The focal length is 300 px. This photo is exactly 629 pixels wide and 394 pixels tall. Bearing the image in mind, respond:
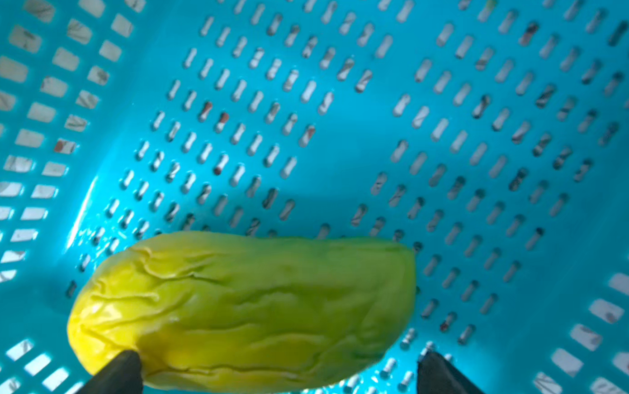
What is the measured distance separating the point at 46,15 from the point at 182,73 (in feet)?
0.166

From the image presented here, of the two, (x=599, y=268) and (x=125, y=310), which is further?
(x=599, y=268)

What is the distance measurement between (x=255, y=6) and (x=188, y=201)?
8.7 centimetres

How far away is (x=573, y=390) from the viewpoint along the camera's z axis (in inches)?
4.53

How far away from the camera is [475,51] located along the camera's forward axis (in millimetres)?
130

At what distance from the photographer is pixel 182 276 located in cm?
9.5

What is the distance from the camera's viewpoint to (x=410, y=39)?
130 millimetres

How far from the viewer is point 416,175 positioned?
0.441ft

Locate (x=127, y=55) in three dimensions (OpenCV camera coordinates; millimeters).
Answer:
(-81, -57, 123)

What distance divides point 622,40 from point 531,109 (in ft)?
0.126

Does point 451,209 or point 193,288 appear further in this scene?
point 451,209

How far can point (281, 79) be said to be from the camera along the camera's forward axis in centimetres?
13.3

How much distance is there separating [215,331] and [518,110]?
13.9 centimetres

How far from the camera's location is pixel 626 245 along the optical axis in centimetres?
12.8

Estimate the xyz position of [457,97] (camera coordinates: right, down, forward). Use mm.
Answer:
(58, -39, 133)

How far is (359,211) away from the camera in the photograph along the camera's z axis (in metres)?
0.138

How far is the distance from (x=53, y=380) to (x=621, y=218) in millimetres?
246

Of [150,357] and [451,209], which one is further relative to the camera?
[451,209]

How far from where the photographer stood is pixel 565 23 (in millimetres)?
129

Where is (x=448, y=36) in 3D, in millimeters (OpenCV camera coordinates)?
(54, -61, 131)

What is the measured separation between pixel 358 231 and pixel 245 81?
8.0 centimetres
